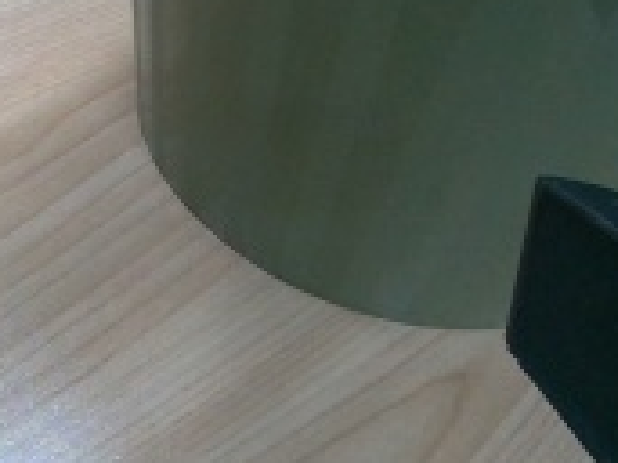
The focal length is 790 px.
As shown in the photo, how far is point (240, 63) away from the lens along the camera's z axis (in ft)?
0.535

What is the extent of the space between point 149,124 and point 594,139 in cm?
11.5

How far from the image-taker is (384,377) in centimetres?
19.4

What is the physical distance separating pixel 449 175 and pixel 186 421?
0.256 ft

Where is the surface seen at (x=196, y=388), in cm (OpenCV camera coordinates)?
(-2.6, 3.7, 18.1)

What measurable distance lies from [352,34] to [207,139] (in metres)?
0.056

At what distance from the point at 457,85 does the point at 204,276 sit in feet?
0.282

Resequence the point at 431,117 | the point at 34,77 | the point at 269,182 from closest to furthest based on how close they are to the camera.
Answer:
1. the point at 431,117
2. the point at 269,182
3. the point at 34,77

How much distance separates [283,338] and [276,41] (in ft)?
0.248

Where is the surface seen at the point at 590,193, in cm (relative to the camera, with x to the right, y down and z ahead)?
(3.3, -0.5, 10.3)

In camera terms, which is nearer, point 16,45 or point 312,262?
point 312,262

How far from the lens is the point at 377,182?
0.168 m

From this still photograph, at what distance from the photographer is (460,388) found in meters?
0.197

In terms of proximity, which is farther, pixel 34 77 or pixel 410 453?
pixel 34 77

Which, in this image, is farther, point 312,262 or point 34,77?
point 34,77

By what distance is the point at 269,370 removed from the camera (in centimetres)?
18.8

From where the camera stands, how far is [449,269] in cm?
18.5

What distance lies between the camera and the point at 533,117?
147 mm

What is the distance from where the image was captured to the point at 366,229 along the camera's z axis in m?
0.179

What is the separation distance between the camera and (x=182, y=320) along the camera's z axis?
0.191 m

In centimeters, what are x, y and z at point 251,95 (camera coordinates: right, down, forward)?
(-1.3, -2.9, 16.8)

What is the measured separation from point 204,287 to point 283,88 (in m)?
0.061

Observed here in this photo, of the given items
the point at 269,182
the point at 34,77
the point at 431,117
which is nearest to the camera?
the point at 431,117
